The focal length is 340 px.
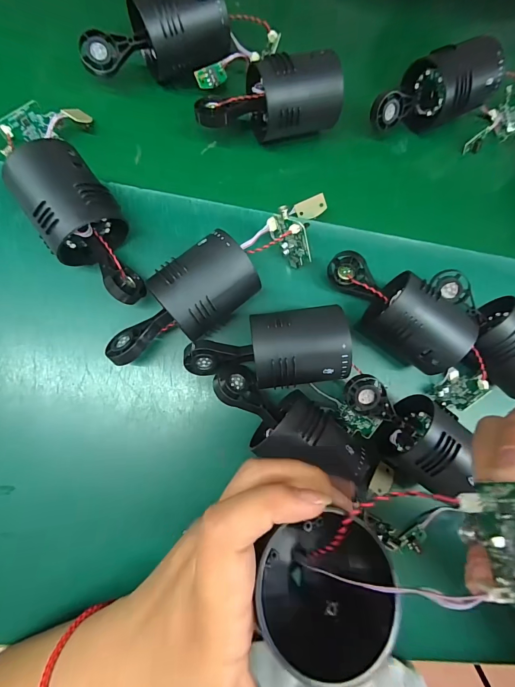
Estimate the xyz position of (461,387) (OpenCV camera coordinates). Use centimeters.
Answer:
(16.9, 3.6, 28.2)

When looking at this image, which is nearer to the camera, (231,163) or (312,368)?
(312,368)

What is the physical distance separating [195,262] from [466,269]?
248 mm

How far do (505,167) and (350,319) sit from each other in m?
0.255

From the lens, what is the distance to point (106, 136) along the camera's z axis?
0.938ft

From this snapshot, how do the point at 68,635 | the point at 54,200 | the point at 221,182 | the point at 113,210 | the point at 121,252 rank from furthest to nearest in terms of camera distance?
the point at 221,182 → the point at 121,252 → the point at 113,210 → the point at 54,200 → the point at 68,635

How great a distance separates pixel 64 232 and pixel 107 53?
15.7 centimetres

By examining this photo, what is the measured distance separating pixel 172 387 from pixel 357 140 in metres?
0.295

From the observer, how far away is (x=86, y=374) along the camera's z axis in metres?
0.259

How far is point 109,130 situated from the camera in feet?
0.942

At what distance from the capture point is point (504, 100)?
12.93 inches

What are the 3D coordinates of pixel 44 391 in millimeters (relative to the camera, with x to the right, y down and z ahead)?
(-161, 36, 258)

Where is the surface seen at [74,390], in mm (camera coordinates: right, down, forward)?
(-139, 36, 257)

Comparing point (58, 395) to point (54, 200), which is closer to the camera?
point (54, 200)

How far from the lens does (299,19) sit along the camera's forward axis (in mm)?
539

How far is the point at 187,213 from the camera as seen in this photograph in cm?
28.4

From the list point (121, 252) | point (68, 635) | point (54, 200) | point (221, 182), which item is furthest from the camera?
point (221, 182)

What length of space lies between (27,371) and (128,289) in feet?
0.340

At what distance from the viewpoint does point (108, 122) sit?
0.289 meters

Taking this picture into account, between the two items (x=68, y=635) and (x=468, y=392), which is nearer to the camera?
(x=68, y=635)

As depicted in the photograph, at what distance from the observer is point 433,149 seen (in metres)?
0.341

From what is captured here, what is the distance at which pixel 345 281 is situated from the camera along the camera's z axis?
0.877 ft
